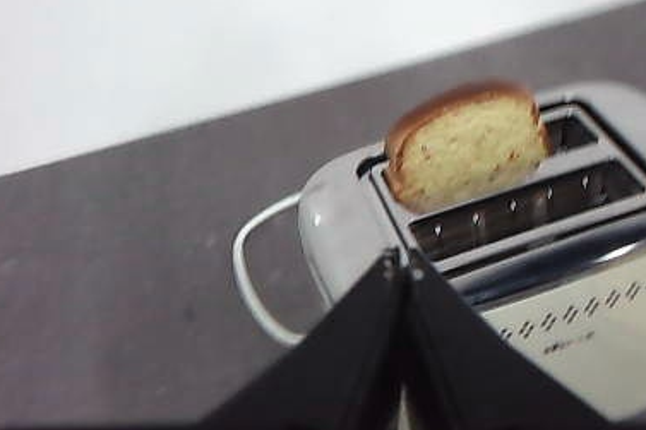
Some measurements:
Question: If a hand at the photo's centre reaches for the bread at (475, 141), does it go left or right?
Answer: Right

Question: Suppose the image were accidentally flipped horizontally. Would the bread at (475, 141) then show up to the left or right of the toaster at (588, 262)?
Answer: Right

